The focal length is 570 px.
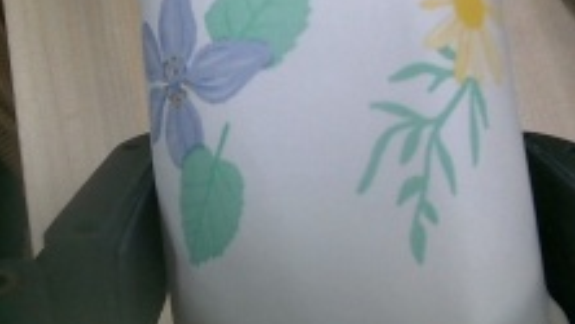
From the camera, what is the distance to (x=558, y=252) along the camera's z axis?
80mm

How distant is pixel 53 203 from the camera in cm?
18.0

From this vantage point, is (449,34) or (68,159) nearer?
(449,34)

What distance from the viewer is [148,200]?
76 mm

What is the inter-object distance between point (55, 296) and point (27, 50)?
0.150 meters

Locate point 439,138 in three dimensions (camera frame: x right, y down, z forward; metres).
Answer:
(0.016, -0.002, 0.058)

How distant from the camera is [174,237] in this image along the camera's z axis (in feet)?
0.220

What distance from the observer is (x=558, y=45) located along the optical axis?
0.551 ft

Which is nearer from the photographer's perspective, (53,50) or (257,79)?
(257,79)

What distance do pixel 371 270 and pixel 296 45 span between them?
24mm

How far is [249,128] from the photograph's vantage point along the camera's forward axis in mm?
58

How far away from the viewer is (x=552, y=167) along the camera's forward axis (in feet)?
0.263

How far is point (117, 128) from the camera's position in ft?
0.596

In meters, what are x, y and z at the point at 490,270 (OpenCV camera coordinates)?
(0.022, 0.012, 0.062)

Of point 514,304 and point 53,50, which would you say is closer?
point 514,304

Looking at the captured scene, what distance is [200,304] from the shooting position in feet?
0.214

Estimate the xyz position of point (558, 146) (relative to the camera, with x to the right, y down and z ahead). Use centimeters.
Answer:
(4.1, -0.2, 8.5)

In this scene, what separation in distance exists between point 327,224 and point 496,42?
0.028 metres

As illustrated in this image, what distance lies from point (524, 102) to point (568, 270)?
10.0cm

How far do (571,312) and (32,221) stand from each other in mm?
157
